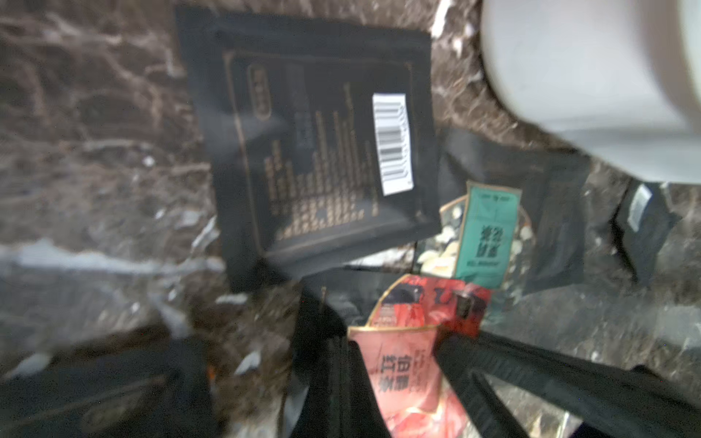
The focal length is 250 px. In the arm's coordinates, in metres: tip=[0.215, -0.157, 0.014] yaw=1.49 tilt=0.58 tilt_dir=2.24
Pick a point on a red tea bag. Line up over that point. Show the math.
Red tea bag: at (405, 375)
Where the gripper would land: (341, 347)
Error right in the image ≈ 0.024 m
Error up in the image ≈ -0.012 m
Image right, in the arm's axes = (cos(yaw), sin(yaw)) = (cos(1.49), sin(1.49)) = (0.081, 0.997)
Image up, in the arm's axes = (-sin(yaw), cos(yaw)) = (-0.997, 0.081)
Move = error right × image right + error up × image up = 0.024 × (0.081, 0.997) + (-0.012) × (-0.997, 0.081) = (0.014, 0.023) m
Goal = tip + move = (0.215, -0.157) + (0.014, 0.023) = (0.229, -0.134) m
Length of the move = √(0.014² + 0.023²) = 0.027 m
Lined up before moving (within 0.02 m)? 0.027 ≥ 0.02, so no
